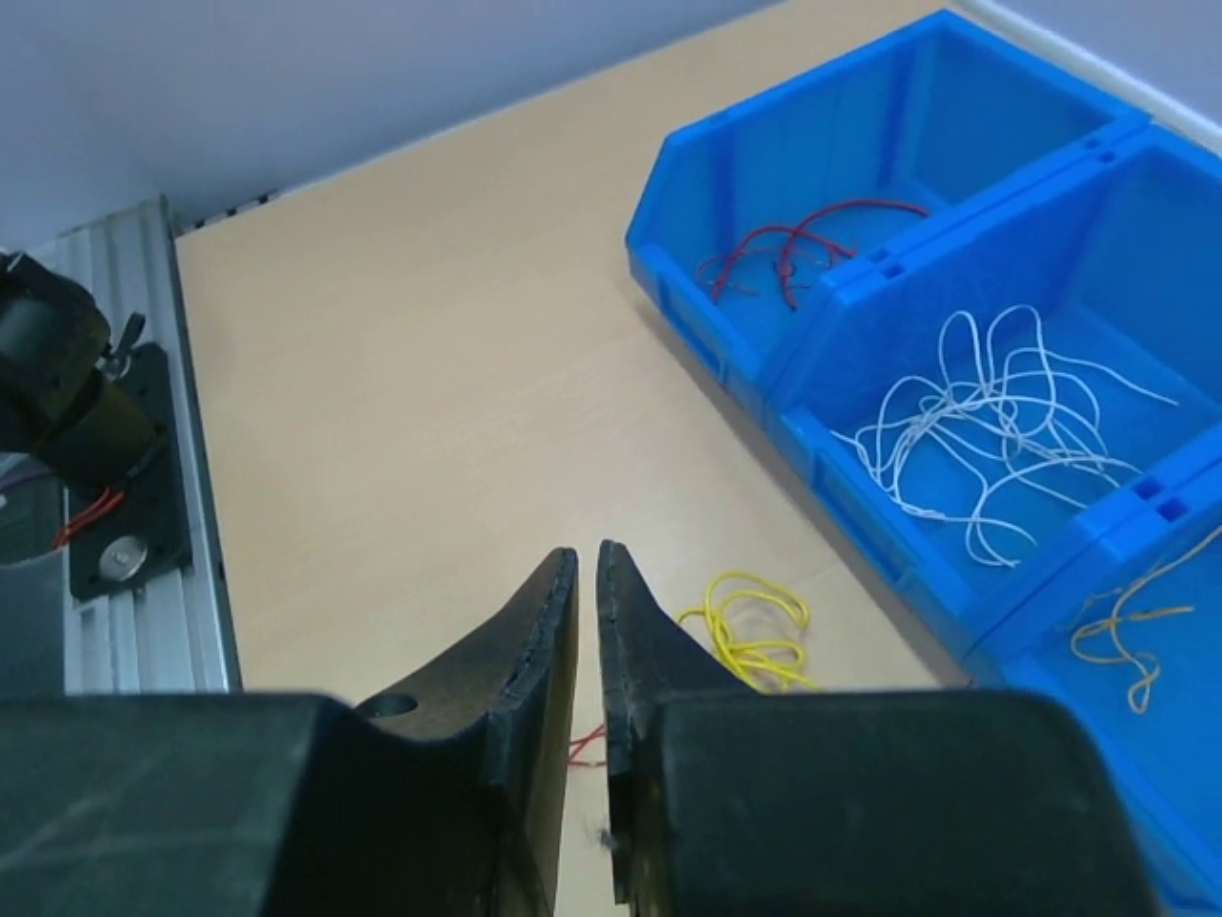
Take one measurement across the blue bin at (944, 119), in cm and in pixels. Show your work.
Actual size ≈ 24.7 cm
Edges: (664, 315), (1013, 48)
Apparent size = √((1013 - 664)² + (315 - 48)²) = 439 px
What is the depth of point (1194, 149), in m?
0.36
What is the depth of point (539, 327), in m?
0.51
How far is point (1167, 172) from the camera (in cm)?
37.0
